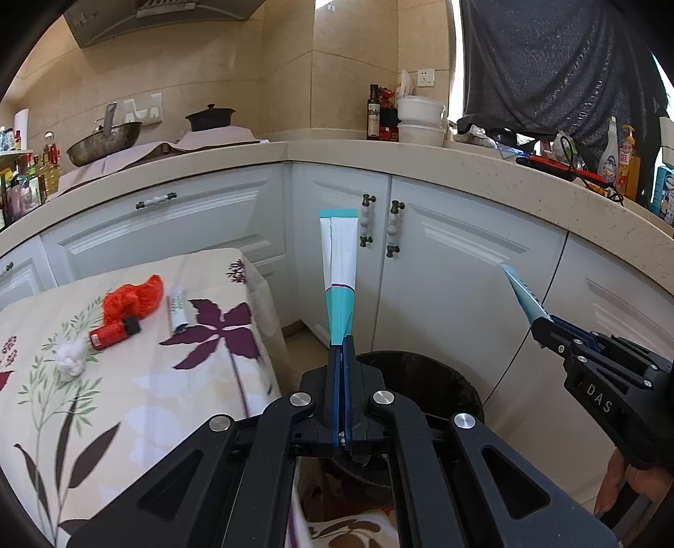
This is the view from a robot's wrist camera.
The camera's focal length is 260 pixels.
Question: For this image, is the camera closer to point <349, 68> or not, when compared with point <428, 274>?
Answer: No.

Question: How far back from the lens is the flattened tube at <339, 270>?
Answer: 5.3 inches.

Question: Give a pixel on a dark pot, and its distance along the optical axis in inches.
Answer: <211, 118>, 27.9 inches

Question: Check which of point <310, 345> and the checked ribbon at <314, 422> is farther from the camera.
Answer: Not in the image.

Question: Is point <439, 194> more in the foreground than the beige counter at <337, 154>?
Answer: Yes.

Question: At what distance from the camera does the black cap at <131, 326> appear?
Answer: 8.6 inches.

